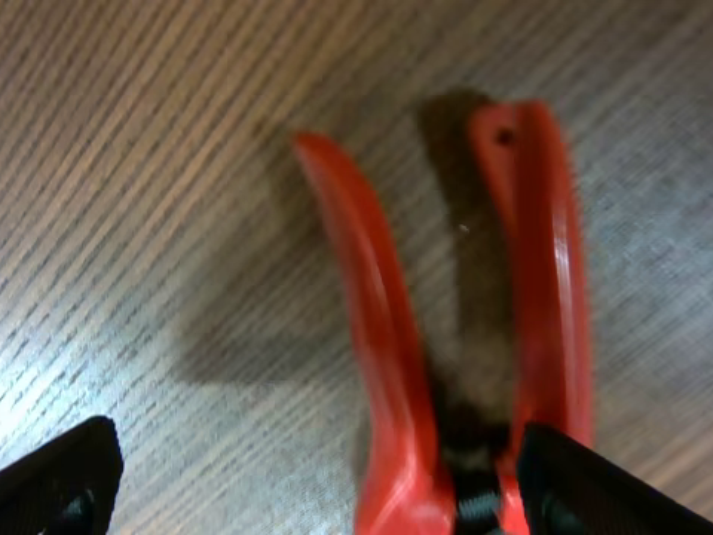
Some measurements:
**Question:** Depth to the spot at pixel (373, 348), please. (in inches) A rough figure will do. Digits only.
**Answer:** 4

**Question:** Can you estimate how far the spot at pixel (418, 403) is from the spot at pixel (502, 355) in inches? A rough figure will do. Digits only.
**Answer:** 1

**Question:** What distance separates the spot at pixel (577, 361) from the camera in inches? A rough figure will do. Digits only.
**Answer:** 4

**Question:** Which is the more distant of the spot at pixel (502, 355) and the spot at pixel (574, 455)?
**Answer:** spot at pixel (502, 355)

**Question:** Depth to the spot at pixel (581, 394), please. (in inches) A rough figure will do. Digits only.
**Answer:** 4

